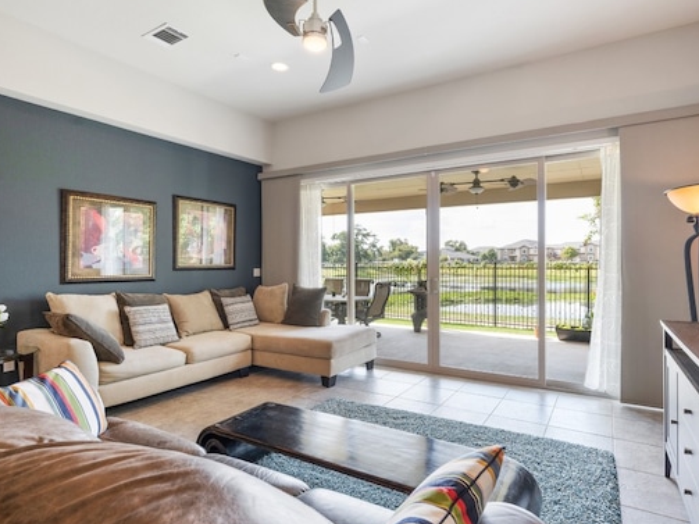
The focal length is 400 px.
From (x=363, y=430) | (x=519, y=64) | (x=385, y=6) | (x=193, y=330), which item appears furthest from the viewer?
(x=193, y=330)

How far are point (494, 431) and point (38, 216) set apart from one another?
4.21 m

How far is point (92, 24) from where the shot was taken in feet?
11.1

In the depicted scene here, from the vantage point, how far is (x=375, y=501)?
2028mm

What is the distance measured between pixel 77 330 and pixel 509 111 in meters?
4.21

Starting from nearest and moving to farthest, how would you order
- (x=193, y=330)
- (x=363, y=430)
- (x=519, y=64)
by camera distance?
(x=363, y=430), (x=519, y=64), (x=193, y=330)

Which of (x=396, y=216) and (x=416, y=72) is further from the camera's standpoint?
(x=396, y=216)

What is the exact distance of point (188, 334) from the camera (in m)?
4.40

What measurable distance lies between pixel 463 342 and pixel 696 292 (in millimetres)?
2412

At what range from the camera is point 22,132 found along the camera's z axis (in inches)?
144

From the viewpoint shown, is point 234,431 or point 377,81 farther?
point 377,81

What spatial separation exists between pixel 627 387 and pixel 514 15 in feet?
10.5

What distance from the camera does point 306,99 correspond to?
15.6 ft

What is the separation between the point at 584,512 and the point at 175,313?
4.01 m

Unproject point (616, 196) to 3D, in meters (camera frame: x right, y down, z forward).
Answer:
(2.36, -0.58, 3.32)

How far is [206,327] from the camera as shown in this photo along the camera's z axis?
4610mm

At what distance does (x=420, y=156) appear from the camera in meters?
4.38

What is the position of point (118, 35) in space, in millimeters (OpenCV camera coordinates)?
(-1927, -1913, 3527)

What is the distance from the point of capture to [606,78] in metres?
3.32

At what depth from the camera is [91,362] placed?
10.5ft

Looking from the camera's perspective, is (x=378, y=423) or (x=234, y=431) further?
(x=378, y=423)

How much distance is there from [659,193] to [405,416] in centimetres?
277

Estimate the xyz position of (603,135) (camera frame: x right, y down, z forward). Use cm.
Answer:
(228, -113, 337)
